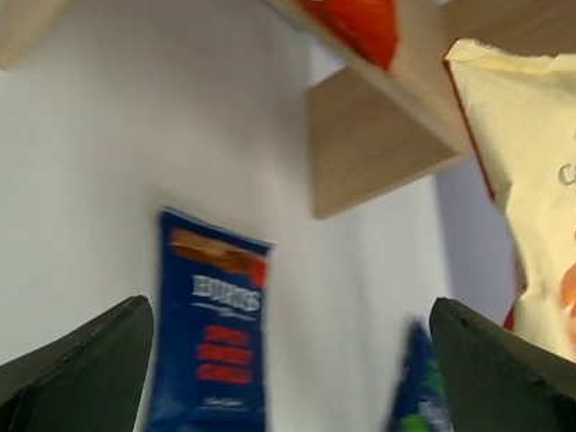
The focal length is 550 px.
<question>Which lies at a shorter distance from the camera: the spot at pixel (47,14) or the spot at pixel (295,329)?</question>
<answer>The spot at pixel (47,14)</answer>
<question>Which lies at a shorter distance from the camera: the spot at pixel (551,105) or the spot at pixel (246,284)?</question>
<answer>The spot at pixel (551,105)</answer>
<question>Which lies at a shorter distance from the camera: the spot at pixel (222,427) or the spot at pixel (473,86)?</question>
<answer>The spot at pixel (473,86)</answer>
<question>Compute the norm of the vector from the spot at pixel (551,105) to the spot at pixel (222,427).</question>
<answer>13.9 inches</answer>
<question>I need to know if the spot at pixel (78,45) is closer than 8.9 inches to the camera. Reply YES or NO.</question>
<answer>NO</answer>
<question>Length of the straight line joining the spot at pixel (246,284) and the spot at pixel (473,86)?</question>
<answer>12.2 inches</answer>
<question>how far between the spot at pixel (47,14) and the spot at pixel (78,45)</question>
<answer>4.6 inches</answer>
